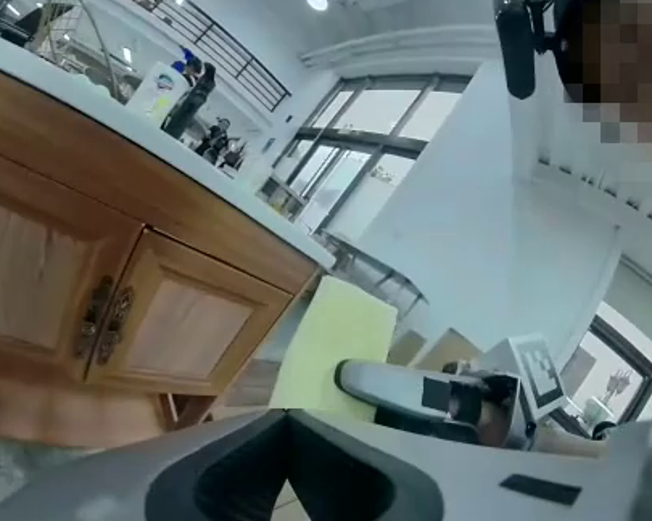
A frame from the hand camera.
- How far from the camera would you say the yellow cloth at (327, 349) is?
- 171 mm.
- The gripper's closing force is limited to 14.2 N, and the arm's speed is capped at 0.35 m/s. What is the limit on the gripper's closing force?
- The gripper's closing force is limited to 14.2 N.
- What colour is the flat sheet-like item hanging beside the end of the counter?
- The item is pale yellow-green.
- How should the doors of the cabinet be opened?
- Pull gently by the handles.
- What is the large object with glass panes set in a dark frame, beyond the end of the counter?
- A window.
